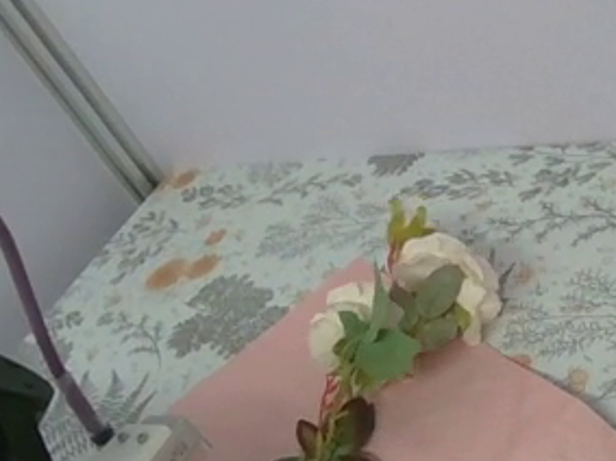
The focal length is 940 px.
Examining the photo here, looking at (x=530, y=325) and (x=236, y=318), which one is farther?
(x=236, y=318)

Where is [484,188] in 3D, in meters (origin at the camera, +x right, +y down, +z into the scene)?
(0.136, -0.032, 0.711)

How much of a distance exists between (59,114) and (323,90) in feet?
0.97

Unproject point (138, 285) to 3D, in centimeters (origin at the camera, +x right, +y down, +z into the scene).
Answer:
(-14.8, 5.1, 85.7)

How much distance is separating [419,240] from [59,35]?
1.609 ft

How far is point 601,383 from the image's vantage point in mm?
507

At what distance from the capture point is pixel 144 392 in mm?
726

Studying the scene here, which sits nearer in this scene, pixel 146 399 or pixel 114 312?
pixel 146 399

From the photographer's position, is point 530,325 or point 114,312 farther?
point 114,312

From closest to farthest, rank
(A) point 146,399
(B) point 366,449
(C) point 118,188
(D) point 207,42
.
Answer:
1. (B) point 366,449
2. (A) point 146,399
3. (D) point 207,42
4. (C) point 118,188

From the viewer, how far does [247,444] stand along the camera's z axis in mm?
617

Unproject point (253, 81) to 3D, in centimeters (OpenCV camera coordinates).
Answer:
(-4.4, -12.8, 84.7)

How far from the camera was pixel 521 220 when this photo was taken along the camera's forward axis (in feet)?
2.16

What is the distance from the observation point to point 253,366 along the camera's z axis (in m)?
0.68

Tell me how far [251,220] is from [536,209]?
28.1cm

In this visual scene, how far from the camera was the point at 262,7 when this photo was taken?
778 mm

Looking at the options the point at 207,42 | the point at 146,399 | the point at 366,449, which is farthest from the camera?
the point at 207,42

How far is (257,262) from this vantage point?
78.8cm

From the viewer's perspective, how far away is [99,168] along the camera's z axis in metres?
0.99

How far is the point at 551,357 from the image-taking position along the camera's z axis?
542 mm

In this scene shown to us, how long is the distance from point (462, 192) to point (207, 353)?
0.23m

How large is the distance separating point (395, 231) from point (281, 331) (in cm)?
12.9

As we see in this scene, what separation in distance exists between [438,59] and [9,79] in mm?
427
